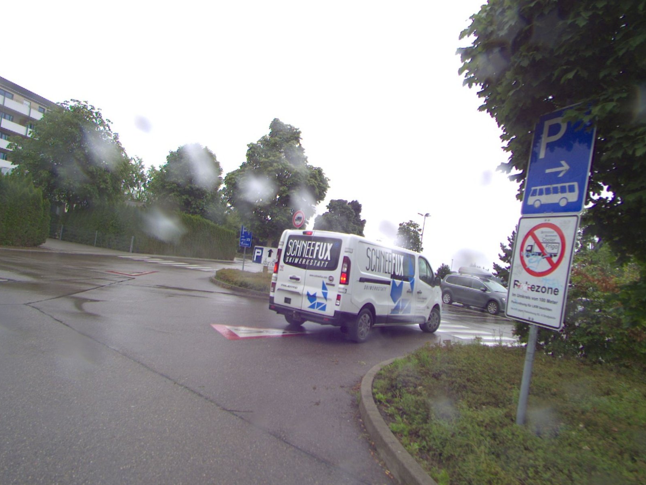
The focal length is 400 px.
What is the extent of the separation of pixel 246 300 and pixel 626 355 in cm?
868

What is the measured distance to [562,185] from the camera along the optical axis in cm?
331

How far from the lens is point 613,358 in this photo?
21.3ft

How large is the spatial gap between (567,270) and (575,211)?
1.51ft

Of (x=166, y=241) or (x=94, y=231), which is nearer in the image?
(x=94, y=231)

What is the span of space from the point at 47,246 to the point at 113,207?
512cm

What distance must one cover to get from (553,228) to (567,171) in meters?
0.46

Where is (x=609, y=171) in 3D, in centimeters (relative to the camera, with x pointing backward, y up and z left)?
(-303, 51, -217)

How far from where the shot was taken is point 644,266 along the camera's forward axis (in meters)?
4.09

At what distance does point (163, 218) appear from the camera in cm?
2771

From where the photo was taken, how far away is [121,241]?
24.8 metres

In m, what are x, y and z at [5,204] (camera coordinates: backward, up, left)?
(-17.77, 1.62, 14.12)

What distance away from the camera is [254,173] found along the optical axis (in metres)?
15.3

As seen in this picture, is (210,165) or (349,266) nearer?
(349,266)

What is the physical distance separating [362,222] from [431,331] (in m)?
36.9

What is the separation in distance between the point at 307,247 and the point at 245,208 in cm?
961

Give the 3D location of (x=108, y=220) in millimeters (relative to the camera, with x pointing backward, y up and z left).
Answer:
(-25081, 1356, 13477)

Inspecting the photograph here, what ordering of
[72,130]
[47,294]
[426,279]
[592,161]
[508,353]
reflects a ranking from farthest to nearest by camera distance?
[72,130] > [426,279] > [47,294] > [508,353] > [592,161]

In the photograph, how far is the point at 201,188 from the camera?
41.4m

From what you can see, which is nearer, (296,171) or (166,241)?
(296,171)

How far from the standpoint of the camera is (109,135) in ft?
84.2

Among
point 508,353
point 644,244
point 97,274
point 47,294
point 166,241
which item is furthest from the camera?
point 166,241

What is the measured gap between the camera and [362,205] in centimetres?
4704
